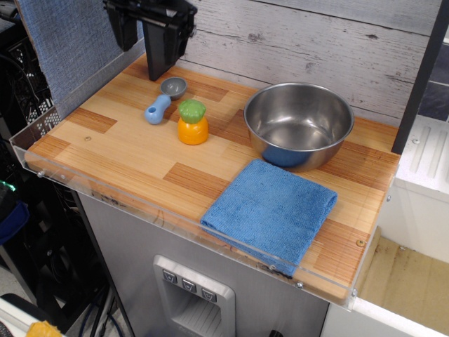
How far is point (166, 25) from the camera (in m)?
0.427
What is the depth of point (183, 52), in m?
0.460
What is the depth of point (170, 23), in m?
0.423
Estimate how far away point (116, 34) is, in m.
0.450
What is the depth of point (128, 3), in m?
0.438
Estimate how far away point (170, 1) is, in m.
0.414
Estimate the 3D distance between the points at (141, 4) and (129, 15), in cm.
3.3
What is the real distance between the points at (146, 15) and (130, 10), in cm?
1.9
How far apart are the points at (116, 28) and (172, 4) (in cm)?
7.2
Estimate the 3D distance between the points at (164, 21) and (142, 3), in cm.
2.7
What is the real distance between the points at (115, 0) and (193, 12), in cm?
8.7
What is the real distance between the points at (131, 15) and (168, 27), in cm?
4.8
